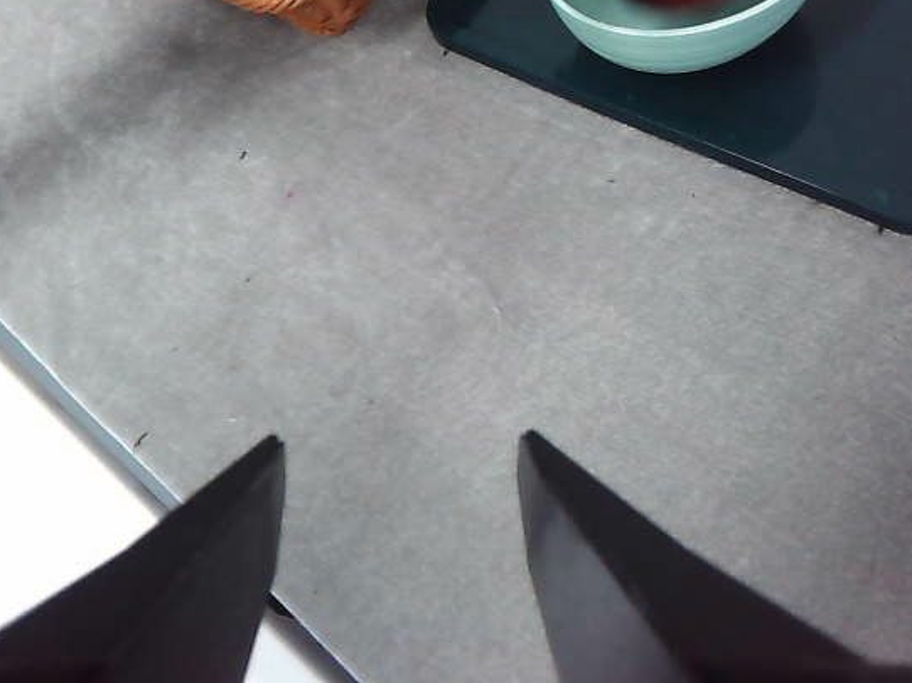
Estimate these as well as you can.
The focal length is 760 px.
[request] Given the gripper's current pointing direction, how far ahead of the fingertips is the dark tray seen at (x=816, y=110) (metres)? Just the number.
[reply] 0.213
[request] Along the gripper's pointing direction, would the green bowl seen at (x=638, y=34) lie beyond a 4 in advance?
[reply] yes
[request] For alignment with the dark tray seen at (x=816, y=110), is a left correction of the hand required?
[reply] no
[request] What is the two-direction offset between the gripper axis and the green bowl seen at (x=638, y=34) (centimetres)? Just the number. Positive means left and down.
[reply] (-9.3, -5.2)
